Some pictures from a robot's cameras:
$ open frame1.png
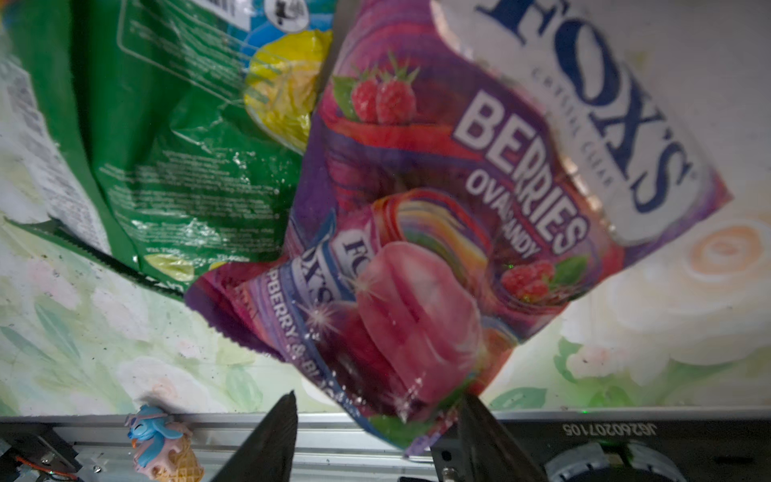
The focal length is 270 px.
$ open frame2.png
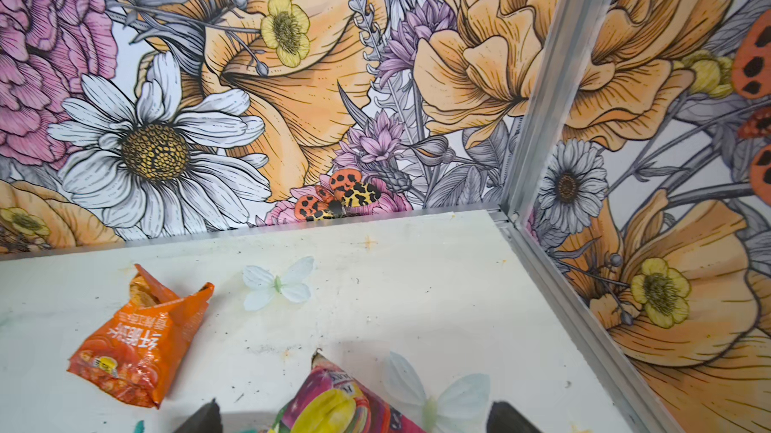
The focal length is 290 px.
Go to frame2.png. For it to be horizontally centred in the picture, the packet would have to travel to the right.
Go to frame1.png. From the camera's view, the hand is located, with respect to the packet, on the left.
